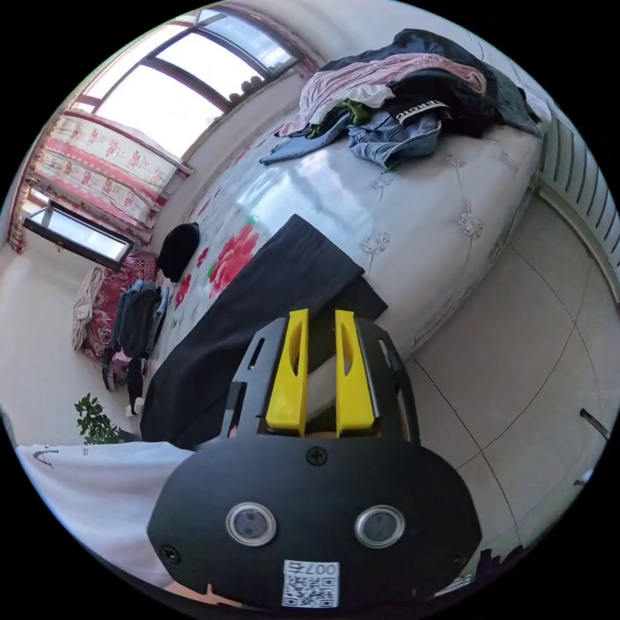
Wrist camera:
Q: Need the closer of the point at 166,210 and the point at 413,170 to the camera.
A: The point at 413,170.
Q: How far into the scene is the point at 301,460, counting from the camera? (in mm)
A: 44 millimeters.
Q: Depth estimate for the point at 460,288, please. (in mm)
A: 201 millimeters.
Q: What is the distance between the camera and the point at 305,208? (in mm)
A: 343 millimeters.
Q: What is the distance between the point at 413,219 and the point at 301,460, measured point to point? (in mm)
A: 280 millimeters.
Q: I want to know how far the point at 397,312 is from the point at 413,170. (in mm)
A: 258 millimeters.
